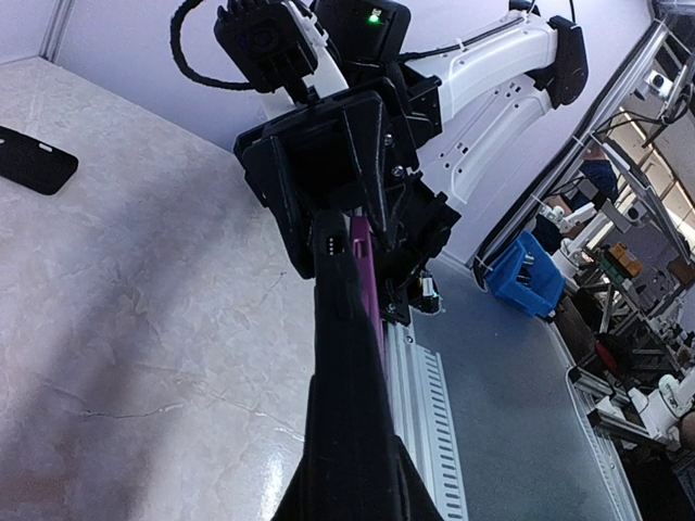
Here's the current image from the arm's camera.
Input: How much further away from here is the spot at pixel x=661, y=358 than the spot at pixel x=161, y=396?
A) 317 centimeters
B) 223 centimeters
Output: B)
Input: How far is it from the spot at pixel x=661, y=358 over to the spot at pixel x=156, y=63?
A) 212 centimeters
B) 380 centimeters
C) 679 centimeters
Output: B)
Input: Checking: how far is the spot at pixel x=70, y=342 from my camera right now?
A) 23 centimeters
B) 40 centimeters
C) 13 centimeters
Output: A)
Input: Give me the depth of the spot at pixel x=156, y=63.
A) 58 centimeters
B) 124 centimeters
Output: A)
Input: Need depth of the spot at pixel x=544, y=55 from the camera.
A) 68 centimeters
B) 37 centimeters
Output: B)
